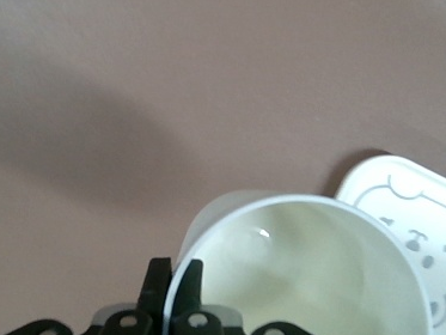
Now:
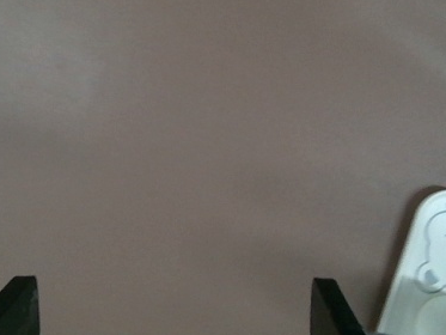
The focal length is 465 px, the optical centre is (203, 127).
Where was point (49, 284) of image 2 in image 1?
out of view
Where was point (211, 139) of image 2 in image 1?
[70, 36]
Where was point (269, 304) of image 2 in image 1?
[123, 281]
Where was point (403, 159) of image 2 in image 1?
[338, 106]
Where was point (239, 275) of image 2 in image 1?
[86, 235]
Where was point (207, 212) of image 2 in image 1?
[51, 140]
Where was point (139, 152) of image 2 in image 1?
out of view
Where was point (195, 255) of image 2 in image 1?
[26, 198]
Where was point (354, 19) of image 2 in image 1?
out of view
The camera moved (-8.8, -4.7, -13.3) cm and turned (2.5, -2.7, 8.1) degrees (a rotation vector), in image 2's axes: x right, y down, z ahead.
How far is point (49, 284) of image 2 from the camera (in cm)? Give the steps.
In image 1: out of view, so can't triangulate
Estimated depth ≈ 44.8 cm
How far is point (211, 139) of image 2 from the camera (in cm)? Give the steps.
In image 1: (70, 36)
Lens distortion: small
Without the rotation = (70, 36) rotated by (-2.5, 2.7, -8.1) degrees = (84, 76)
Shift in x = 84 - 211 = -127 px
Pixels from centre = 84 - 203 = -119 px
Depth = (focal length × move right - pixels from centre × move ahead) / shift = (465 × (-8.8) - (-119) × (-13.3)) / (-127) = (-4092 - 1582.7) / (-127) = -5674.7 / (-127) = 44.7 cm
